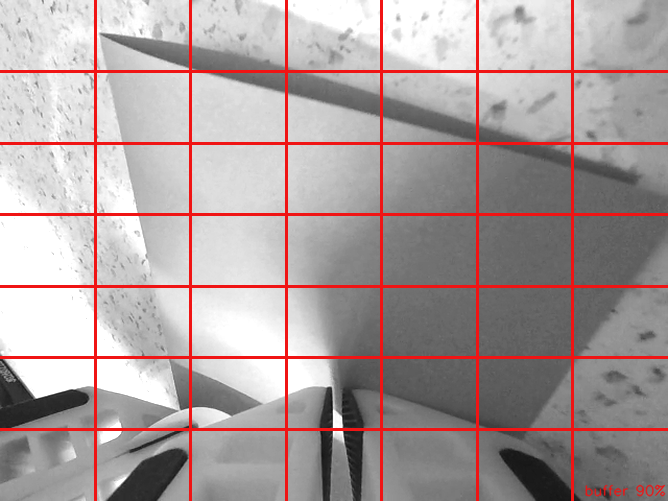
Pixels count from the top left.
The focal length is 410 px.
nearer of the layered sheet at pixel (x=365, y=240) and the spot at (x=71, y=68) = layered sheet at pixel (x=365, y=240)
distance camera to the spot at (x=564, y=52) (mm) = 47
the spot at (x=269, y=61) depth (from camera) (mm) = 73
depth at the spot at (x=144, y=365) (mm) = 164
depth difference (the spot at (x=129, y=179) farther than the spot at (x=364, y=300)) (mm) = 33
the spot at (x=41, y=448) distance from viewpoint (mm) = 118
